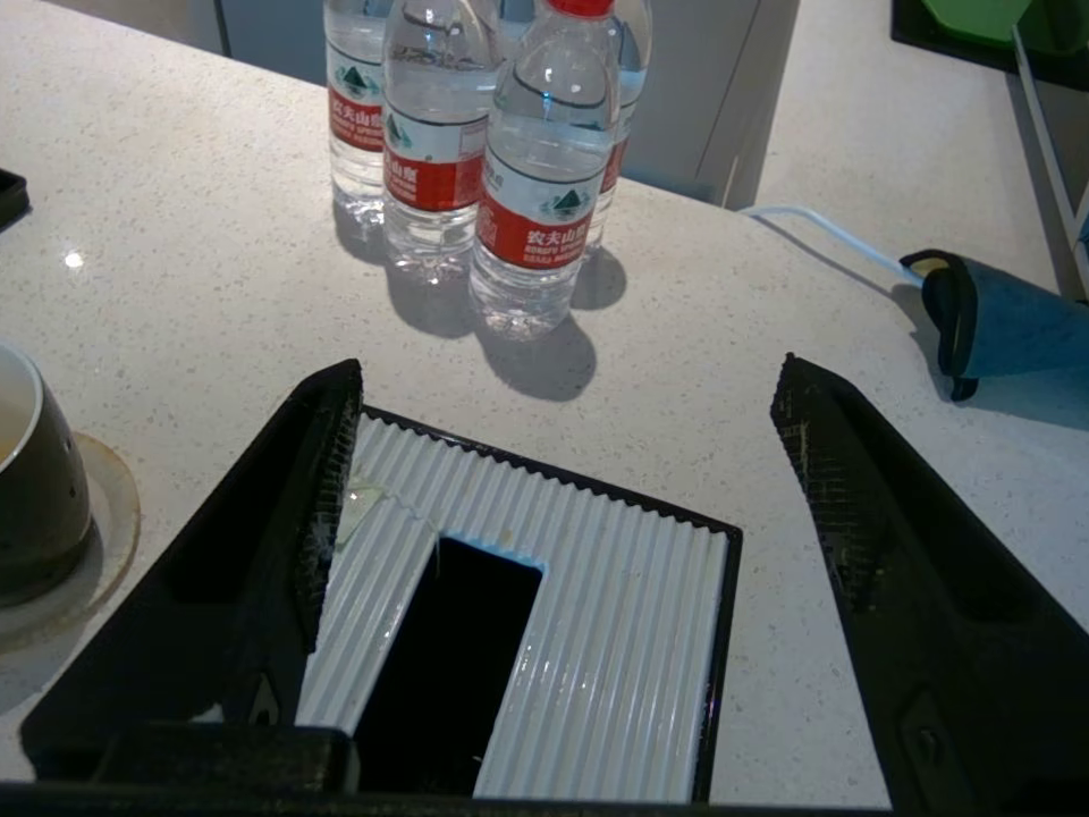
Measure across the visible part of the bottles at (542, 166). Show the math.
Physical size ~ 5.9 cm
Edges: (484, 158), (603, 175)
Size in pixels = sqrt((603 - 484)**2 + (175 - 158)**2) = 120 px
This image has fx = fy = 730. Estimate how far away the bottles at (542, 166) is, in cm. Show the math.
Depth = focal length * physical size / size in pixels = 730 * 5.9 / 120 = 35.9 cm
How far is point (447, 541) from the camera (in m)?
0.20
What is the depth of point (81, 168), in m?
0.49
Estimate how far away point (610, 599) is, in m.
0.19
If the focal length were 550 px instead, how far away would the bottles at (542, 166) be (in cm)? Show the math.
Depth = focal length * physical size / size in pixels = 550 * 5.9 / 120 = 27.0 cm
